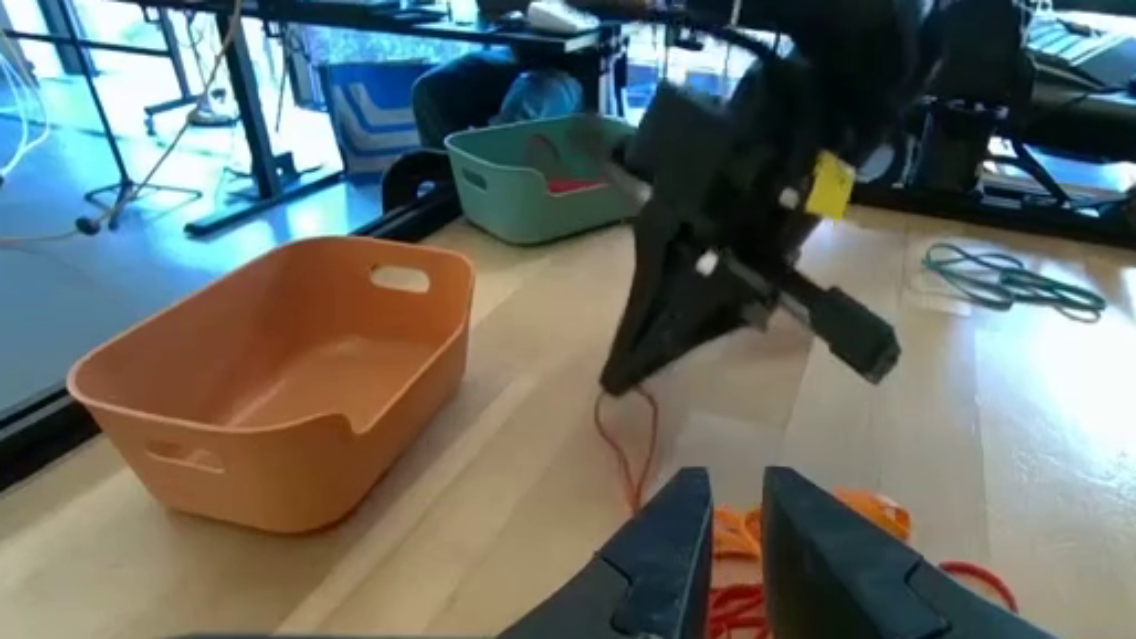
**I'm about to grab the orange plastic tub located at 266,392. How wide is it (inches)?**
About 5.9 inches, judging by the image.

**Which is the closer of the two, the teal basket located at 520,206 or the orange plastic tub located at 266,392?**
The orange plastic tub is the nearer one.

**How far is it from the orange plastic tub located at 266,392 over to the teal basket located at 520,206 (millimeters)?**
About 219 millimeters.

